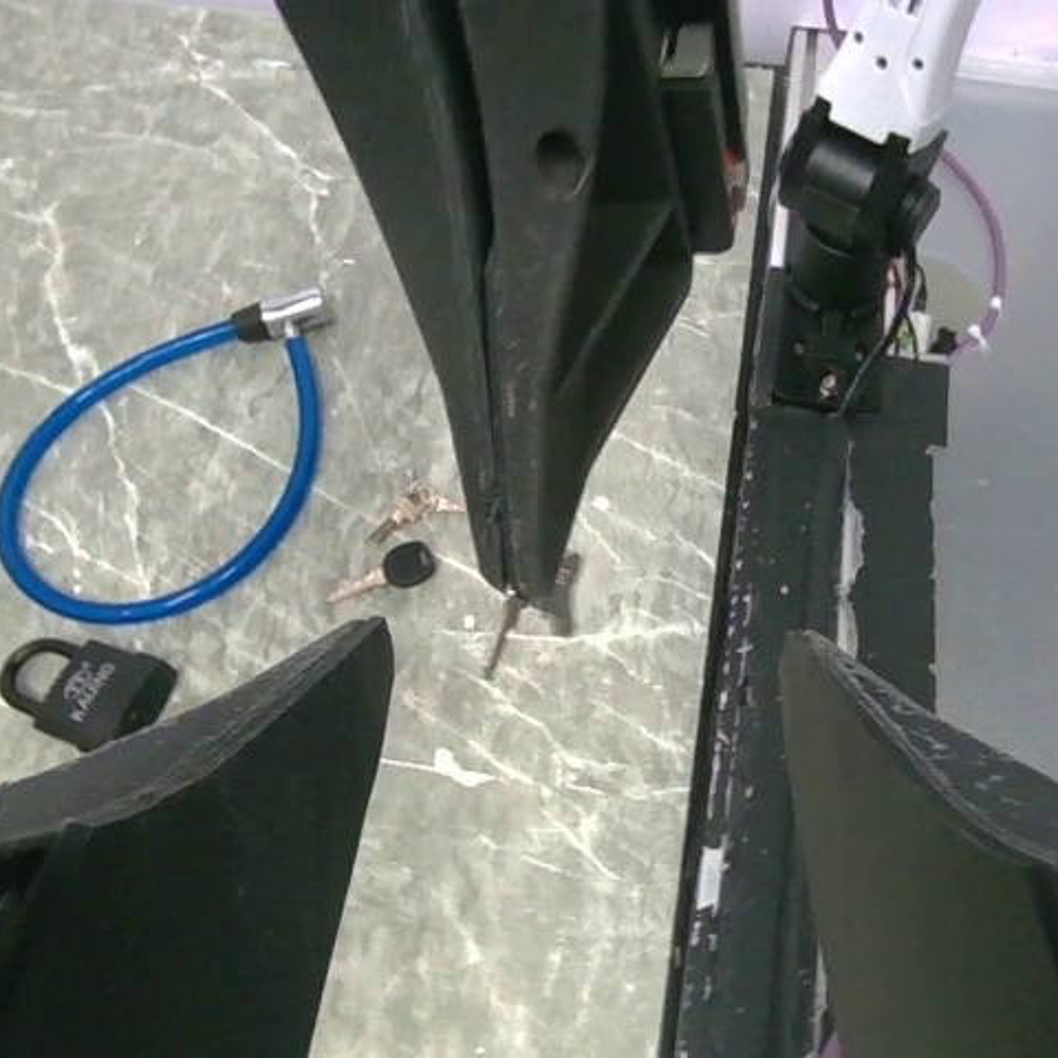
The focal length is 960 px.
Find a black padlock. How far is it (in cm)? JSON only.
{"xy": [102, 699], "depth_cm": 48.2}
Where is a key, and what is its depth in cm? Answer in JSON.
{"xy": [408, 563], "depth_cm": 54.8}
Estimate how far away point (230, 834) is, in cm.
9.3
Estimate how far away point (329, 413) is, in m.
0.60
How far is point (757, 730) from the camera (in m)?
0.51
